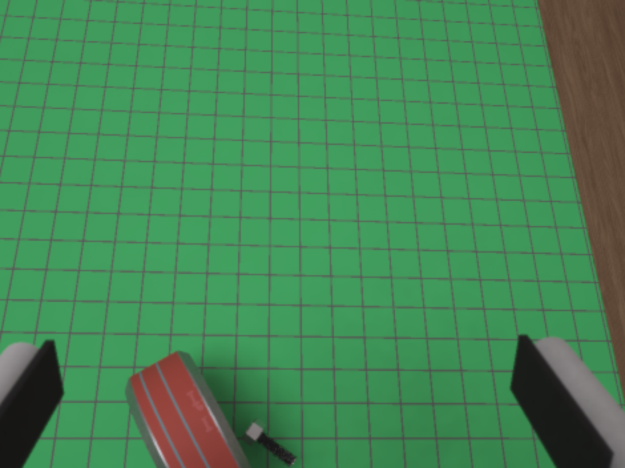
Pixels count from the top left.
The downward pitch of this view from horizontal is 66 deg.
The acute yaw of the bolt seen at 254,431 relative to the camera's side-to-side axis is 35 deg.
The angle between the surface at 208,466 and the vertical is 68 deg.
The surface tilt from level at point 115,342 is 0 deg.
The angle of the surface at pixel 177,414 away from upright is 77 deg.
